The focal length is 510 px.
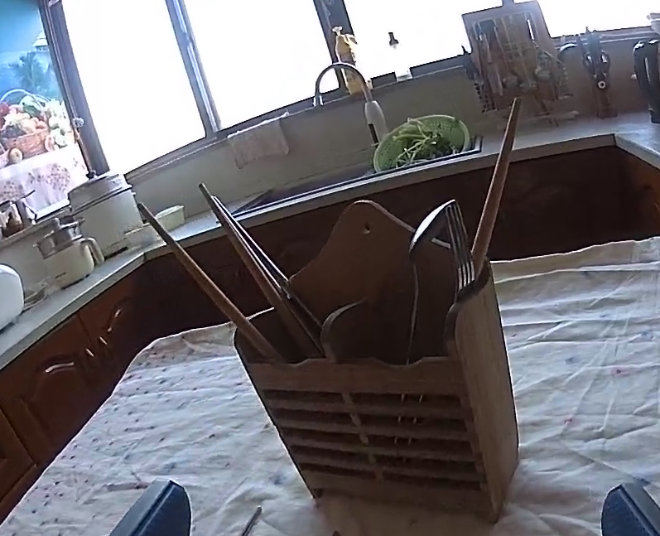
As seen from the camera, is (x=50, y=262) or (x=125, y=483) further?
(x=50, y=262)

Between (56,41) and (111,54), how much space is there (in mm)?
362

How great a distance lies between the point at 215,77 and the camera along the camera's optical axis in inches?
84.28

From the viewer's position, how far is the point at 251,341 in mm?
313

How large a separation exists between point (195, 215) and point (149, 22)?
3.276 ft

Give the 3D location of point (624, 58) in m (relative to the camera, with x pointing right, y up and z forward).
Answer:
(0.915, 0.718, 1.354)

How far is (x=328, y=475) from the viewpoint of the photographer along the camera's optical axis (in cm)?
32.8

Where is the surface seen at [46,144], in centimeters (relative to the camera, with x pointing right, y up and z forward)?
(-133.2, 61.2, 208.6)

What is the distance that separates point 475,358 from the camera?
24.7cm

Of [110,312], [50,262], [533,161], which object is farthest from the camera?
[50,262]

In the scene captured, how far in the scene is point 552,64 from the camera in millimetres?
1402

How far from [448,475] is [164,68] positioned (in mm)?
2332

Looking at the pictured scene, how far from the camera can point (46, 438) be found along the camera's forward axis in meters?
1.097

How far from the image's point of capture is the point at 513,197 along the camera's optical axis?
4.034ft

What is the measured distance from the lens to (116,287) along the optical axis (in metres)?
1.474

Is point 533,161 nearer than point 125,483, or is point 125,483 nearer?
point 125,483

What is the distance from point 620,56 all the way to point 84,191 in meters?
1.965

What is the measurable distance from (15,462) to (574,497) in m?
1.209

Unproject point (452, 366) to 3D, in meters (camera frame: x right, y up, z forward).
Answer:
(0.059, -0.047, 0.238)

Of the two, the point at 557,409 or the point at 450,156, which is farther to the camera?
the point at 450,156

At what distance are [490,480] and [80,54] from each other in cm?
272.1

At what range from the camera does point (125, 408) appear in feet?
1.978

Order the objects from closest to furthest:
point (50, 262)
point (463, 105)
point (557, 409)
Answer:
1. point (557, 409)
2. point (50, 262)
3. point (463, 105)
